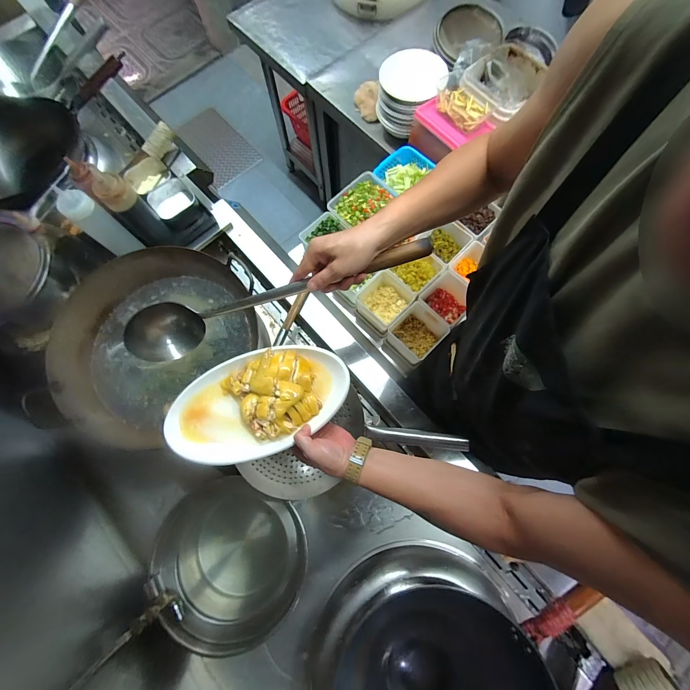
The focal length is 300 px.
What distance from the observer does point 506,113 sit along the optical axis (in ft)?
2.537

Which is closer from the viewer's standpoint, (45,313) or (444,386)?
(444,386)

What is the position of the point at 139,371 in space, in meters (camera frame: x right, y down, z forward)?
(-0.471, 0.061, 0.681)

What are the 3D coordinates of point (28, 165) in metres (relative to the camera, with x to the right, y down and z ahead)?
(-0.953, -0.539, 0.894)

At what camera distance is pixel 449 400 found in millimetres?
586

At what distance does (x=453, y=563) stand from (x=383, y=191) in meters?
0.936

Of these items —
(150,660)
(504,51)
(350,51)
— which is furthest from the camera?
(350,51)

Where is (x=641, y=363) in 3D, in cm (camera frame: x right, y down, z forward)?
(20.3, 1.2, 20.3)

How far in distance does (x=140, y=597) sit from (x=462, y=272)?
3.583ft

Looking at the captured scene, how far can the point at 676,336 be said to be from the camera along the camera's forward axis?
0.183 m

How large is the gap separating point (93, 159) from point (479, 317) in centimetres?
117.4

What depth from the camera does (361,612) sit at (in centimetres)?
60.7

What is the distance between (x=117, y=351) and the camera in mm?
671

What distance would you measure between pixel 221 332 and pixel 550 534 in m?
0.679

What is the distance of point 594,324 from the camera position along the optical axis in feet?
0.774

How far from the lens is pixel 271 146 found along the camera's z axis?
6.610 feet

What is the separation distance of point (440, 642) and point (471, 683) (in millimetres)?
79

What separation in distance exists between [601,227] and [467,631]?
0.776m

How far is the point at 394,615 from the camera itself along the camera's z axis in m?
0.588

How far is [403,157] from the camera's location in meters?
0.896

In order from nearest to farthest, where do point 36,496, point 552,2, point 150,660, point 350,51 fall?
1. point 150,660
2. point 36,496
3. point 350,51
4. point 552,2

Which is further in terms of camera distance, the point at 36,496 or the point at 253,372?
the point at 36,496

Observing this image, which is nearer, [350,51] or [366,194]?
[366,194]
